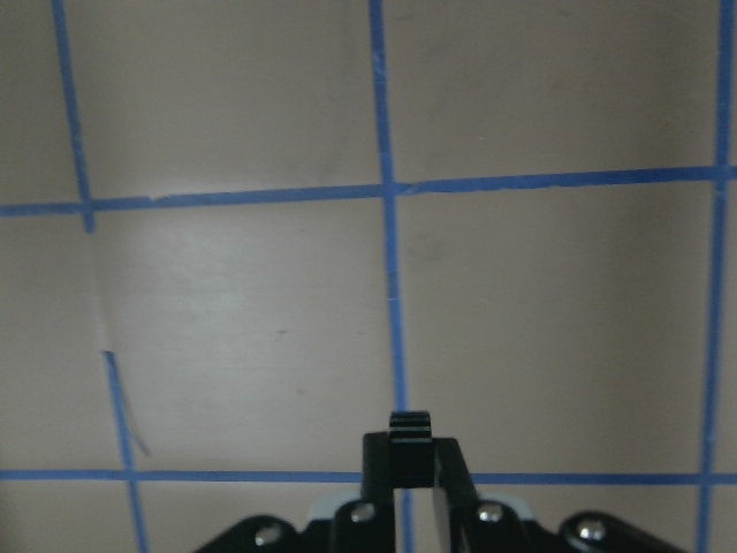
For the spot at x=164, y=512 and the spot at x=686, y=262, whose distance to the camera is larger?
Answer: The spot at x=164, y=512, by depth.
Relative to the camera, is the spot at x=241, y=213 nearer than the spot at x=274, y=530? Reply YES or NO.
Answer: NO
Length of the straight line joining the spot at x=686, y=262 and the spot at x=568, y=182 (inches)?
Answer: Best guess: 4.2 inches.
quick check: the spot at x=568, y=182 or the spot at x=43, y=485 closer to cam?
Answer: The spot at x=568, y=182 is the nearer one.
